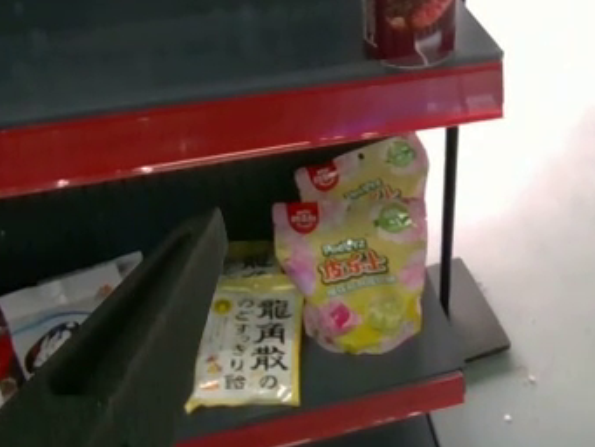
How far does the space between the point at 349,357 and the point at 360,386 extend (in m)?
0.044

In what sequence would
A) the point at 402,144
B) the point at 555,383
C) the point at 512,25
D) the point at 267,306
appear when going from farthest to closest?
the point at 512,25
the point at 555,383
the point at 267,306
the point at 402,144

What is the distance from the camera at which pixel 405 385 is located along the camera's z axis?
686mm

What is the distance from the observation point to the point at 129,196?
0.812 metres

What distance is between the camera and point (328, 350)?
733 millimetres

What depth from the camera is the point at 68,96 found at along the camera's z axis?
16.09 inches

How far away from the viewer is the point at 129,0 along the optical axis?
536mm

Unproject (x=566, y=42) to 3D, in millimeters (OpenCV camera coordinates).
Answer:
(1125, -763, 2270)

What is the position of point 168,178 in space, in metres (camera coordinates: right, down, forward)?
(-0.166, -0.057, 0.801)

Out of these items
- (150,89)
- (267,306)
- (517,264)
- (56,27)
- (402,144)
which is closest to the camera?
(150,89)

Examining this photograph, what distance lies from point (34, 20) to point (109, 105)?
18.4 centimetres

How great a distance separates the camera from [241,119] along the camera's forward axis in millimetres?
393

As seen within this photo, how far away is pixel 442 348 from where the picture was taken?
2.353 feet

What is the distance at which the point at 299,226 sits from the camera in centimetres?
65.0

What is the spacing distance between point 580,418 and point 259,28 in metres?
1.162

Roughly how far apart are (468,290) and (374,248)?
0.831 metres

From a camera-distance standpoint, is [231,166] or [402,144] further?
[231,166]

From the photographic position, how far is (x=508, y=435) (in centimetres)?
119.0

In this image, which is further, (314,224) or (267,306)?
(267,306)

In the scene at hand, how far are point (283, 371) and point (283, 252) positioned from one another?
154mm

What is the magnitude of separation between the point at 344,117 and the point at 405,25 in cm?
7.3

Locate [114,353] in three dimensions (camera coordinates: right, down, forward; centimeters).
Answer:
(-2.7, 2.0, 9.1)
